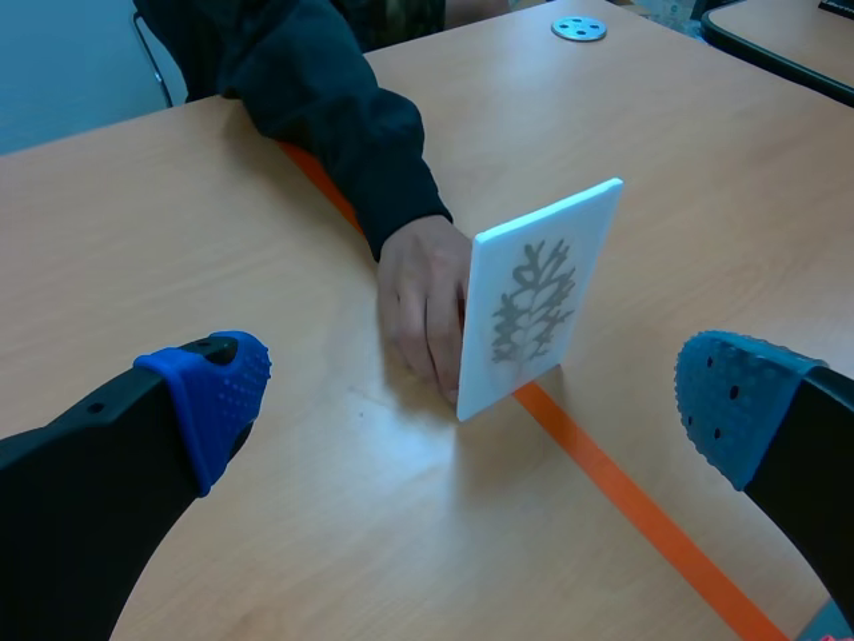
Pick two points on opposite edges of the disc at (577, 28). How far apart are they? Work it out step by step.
Actual span ≈ 7.8 cm
Opposite edges: (551, 28), (606, 28)
Span in the image = 606 − 551 = 55 px
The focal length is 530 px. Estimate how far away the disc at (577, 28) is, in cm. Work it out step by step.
Distance from the camera = focal length × actual span ÷ span in the image = 530 × 7.8 ÷ 55 = 75.2 cm
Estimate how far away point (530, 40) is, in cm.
70.3
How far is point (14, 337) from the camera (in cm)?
36.9
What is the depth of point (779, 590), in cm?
27.8
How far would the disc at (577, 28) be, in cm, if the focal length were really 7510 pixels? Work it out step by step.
Distance from the camera = focal length × actual span ÷ span in the image = 7510 × 7.8 ÷ 55 = 1065.1 cm
